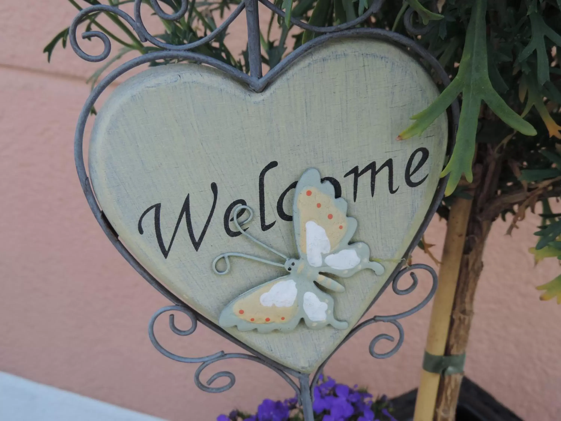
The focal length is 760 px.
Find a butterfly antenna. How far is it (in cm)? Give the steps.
Position in the image: (251, 238)
Edge pixels: (225, 274), (252, 210)
Span in pixels = sqrt((252 - 225)**2 + (274 - 210)**2) = 69 px
True span ~ 3.0 cm
Depth = focal length * true span / span in pixels = 760 * 3.0 / 69 = 33.0 cm
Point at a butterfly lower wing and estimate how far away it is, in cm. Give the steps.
Position in the image: (265, 307)
Edge pixels: (218, 323), (297, 296)
Span in pixels = sqrt((297 - 218)**2 + (323 - 296)**2) = 83 px
True span ~ 3.7 cm
Depth = focal length * true span / span in pixels = 760 * 3.7 / 83 = 33.9 cm
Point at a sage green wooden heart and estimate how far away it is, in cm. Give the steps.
Position in the image: (274, 151)
Edge pixels: (97, 198), (445, 142)
Span in pixels = sqrt((445 - 97)**2 + (198 - 142)**2) = 352 px
True span ~ 14.6 cm
Depth = focal length * true span / span in pixels = 760 * 14.6 / 352 = 31.5 cm
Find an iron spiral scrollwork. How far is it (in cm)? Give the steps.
Position in the image: (285, 369)
Edge pixels: (159, 351), (431, 297)
Span in pixels = sqrt((431 - 159)**2 + (351 - 297)**2) = 277 px
True span ~ 13.2 cm
Depth = focal length * true span / span in pixels = 760 * 13.2 / 277 = 36.2 cm
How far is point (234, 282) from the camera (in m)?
0.334
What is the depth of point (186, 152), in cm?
30.8
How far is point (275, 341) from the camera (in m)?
0.349
